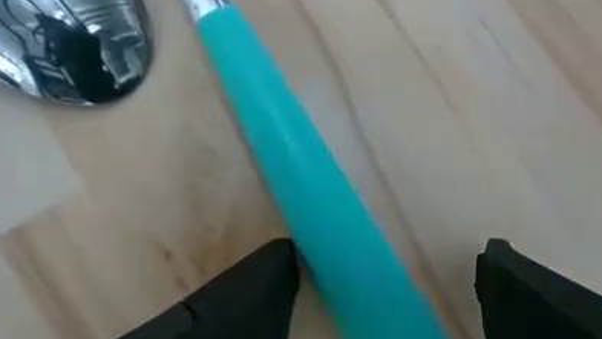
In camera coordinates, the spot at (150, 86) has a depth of 10.5 cm.
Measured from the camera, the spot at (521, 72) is 10.8 cm away.
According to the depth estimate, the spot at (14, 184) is 10.1 cm from the camera.
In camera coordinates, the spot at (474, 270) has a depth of 10.2 cm.
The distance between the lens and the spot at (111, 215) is 10.1 cm.
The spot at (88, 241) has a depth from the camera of 10.0 cm.
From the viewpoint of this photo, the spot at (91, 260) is 10.0 cm away.
